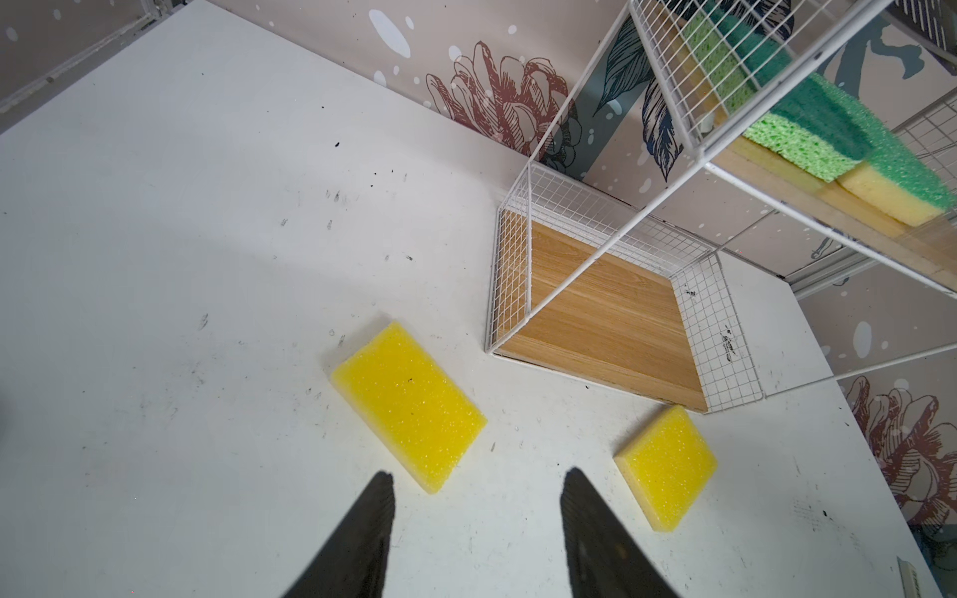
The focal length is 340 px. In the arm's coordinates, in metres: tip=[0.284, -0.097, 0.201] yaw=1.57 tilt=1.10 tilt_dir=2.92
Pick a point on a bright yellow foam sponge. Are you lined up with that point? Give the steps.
Bright yellow foam sponge: pixel (390, 380)
Going straight down, the gripper lands at: (364, 514)
Gap right in the image ~ 0.002 m
Gap up in the image ~ 0.085 m
Image right, in the arm's axes = (cos(yaw), sin(yaw)) = (cos(1.57), sin(1.57)) = (0.001, 1.000)
Image up, in the arm's axes = (-sin(yaw), cos(yaw)) = (-1.000, 0.001)
Move = gap right * image right + gap up * image up = 0.002 * (0.001, 1.000) + 0.085 * (-1.000, 0.001) = (-0.085, 0.002) m
Target = tip + move = (0.284, -0.097) + (-0.085, 0.002) = (0.199, -0.095) m
Distance to move = sqrt((-0.085)**2 + 0.002**2) = 0.085 m
Lined up (within 0.02 m)? 0.085 >= 0.02, so no
